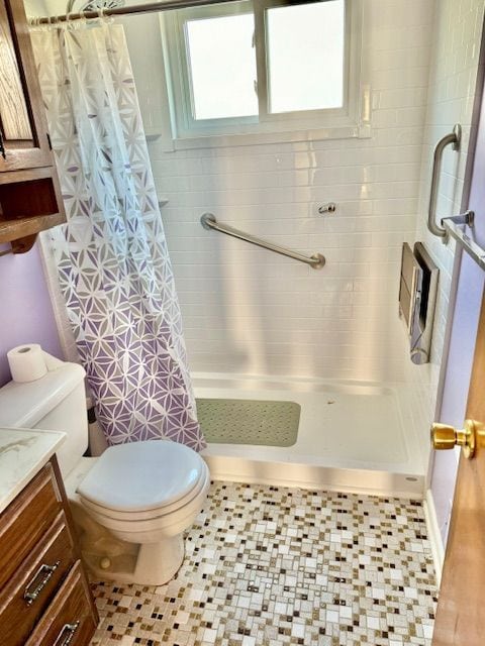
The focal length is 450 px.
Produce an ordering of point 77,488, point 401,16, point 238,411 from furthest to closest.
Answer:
point 238,411, point 401,16, point 77,488

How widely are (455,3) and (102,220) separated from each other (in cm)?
146

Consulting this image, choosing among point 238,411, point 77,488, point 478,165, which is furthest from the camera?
point 238,411

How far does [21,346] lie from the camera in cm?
153

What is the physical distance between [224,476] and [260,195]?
1.38m

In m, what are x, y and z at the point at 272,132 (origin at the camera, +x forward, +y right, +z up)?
(2.16, 0.14, 0.91)

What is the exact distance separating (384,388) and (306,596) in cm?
124

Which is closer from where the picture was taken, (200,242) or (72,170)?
(72,170)

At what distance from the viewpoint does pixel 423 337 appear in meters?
1.74

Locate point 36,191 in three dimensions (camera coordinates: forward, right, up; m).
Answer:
(1.43, -0.65, 0.42)

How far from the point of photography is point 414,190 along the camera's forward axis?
2.14 meters

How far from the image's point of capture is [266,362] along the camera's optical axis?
8.66 feet

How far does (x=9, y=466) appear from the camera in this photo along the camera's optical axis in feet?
3.48

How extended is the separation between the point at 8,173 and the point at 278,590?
1558 mm

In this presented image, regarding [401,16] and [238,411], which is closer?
[401,16]

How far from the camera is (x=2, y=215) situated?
4.83 feet

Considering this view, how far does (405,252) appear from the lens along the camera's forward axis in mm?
2082

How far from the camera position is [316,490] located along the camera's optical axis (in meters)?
1.96

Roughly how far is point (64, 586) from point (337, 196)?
1922 mm

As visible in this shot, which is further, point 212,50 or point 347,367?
point 347,367

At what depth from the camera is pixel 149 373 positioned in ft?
6.20

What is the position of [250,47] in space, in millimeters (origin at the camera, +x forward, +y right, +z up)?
(2105, 35, 1287)

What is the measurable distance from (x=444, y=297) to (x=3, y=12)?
1.55 m
